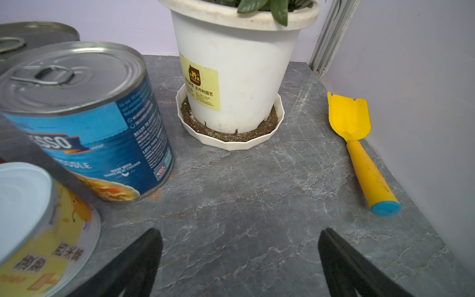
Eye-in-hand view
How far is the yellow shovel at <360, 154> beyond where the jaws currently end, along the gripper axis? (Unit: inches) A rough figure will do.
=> Close to 5 inches.
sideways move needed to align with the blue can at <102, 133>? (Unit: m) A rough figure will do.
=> Best guess: 0.09 metres left.
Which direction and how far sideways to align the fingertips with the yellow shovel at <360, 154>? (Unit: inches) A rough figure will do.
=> 6 inches right, more or less.
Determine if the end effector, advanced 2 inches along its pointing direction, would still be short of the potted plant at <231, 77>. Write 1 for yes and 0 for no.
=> 1
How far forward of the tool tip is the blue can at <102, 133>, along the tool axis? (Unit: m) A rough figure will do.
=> About 0.04 metres, forward only.
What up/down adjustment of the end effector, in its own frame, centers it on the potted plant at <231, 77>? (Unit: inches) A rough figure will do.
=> It's 3 inches up.
